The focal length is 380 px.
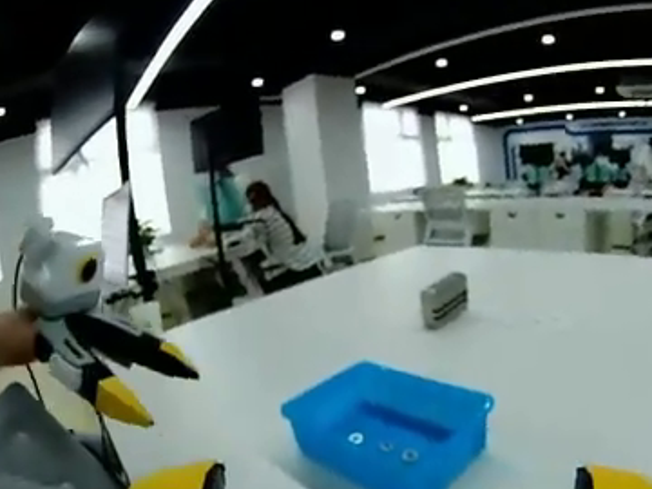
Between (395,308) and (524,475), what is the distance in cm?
50.0

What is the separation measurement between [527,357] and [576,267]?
523 millimetres

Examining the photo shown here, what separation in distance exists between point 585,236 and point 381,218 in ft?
6.55

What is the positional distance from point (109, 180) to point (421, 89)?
4.35m

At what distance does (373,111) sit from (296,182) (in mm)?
1804

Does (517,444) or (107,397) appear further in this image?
(517,444)

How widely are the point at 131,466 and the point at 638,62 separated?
17.641ft

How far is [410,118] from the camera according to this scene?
5.65 m

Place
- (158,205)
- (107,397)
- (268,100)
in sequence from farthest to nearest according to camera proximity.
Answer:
1. (268,100)
2. (158,205)
3. (107,397)

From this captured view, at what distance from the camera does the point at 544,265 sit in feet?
2.87

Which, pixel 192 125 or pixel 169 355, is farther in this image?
pixel 192 125

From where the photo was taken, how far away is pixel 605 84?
4031mm

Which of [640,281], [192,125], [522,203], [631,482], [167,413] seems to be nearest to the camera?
[631,482]

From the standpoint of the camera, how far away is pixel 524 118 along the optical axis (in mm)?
5138

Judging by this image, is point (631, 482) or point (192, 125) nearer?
point (631, 482)

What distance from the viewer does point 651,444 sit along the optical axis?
213 mm

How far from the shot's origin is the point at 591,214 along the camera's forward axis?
2.27 metres

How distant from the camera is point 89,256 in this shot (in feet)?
0.93

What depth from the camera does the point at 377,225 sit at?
12.632 feet

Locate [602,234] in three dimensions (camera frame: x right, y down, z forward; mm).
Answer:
(2191, -135, 2497)

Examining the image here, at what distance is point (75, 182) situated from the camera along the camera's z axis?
11.861 ft

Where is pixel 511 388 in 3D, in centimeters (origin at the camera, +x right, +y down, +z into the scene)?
(20.9, 16.4, 37.8)

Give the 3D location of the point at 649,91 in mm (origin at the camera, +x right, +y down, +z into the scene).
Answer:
(4208, -2298, 3521)
